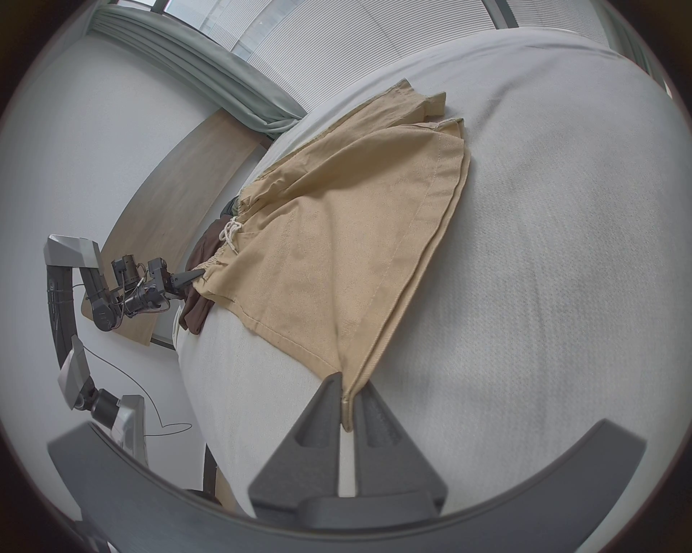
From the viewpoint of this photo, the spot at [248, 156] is 39.4 in away.
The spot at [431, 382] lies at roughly 3.1 in from the camera.
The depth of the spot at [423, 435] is 2.7 in.
